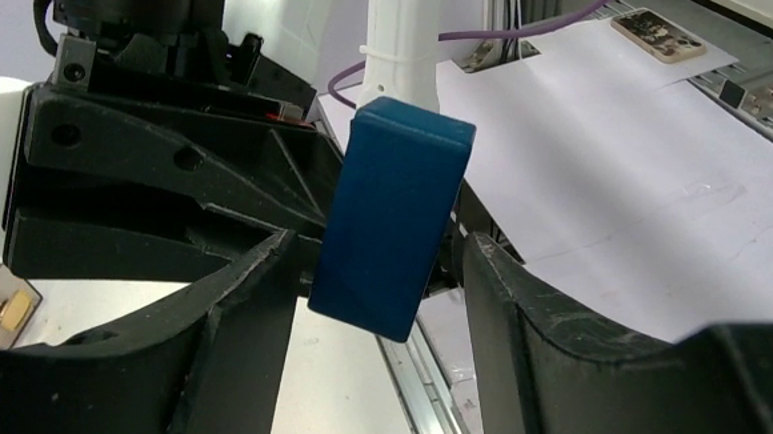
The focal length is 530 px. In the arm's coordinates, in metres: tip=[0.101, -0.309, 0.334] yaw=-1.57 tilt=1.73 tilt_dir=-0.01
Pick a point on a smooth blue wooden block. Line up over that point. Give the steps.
Smooth blue wooden block: pixel (388, 217)
Where the gripper would land: (378, 243)
Error right in the picture ≈ 0.004 m
Error up in the picture ≈ -0.004 m
Picture right, in the arm's axes = (cos(yaw), sin(yaw)) = (cos(-1.57), sin(-1.57)) = (0.001, -1.000)
Picture up, in the arm's axes = (-sin(yaw), cos(yaw)) = (1.000, 0.001)
Move = error right · picture right + error up · picture up = 0.004 · (0.001, -1.000) + (-0.004) · (1.000, 0.001) = (-0.004, -0.004) m
Target = tip + move = (0.101, -0.309) + (-0.004, -0.004) = (0.097, -0.313) m
Distance to move = √((-0.004)² + (-0.004)²) = 0.006 m
Lined up to begin with (within 0.02 m)? 0.006 < 0.02, so yes
